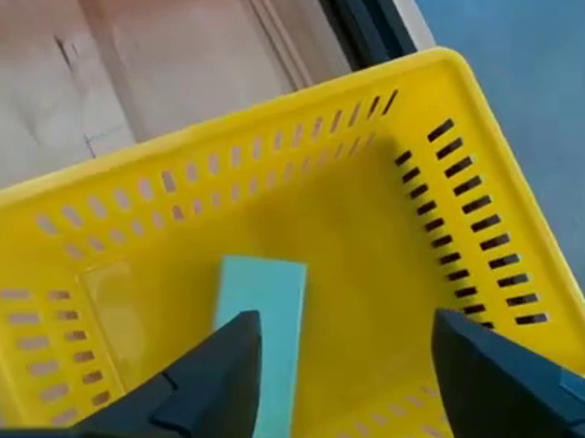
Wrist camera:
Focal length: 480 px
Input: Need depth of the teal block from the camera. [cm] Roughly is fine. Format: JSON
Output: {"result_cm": 16}
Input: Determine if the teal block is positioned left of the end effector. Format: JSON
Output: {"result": true}
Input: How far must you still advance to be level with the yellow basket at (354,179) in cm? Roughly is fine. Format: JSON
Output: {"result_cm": 10}
